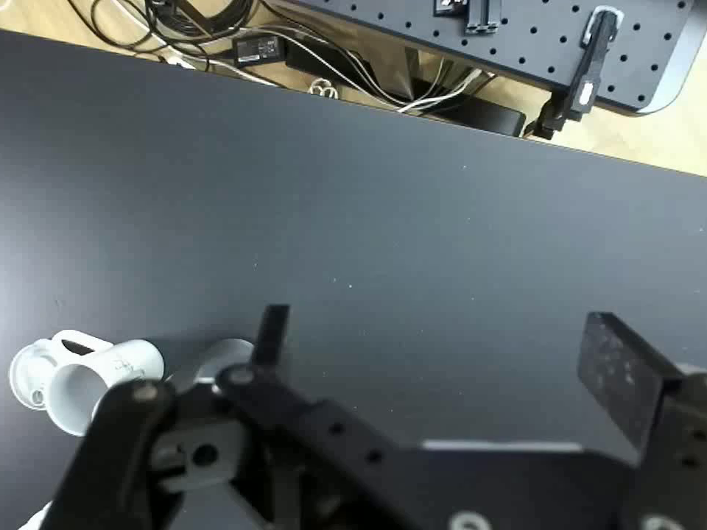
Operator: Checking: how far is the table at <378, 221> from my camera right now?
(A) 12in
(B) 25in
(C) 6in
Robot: (B) 25in
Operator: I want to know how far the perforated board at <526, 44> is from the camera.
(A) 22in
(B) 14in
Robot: (A) 22in
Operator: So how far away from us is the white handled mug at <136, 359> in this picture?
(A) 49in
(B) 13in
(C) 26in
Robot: (C) 26in
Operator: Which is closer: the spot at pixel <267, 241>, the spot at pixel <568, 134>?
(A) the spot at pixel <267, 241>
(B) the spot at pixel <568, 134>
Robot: (A) the spot at pixel <267, 241>
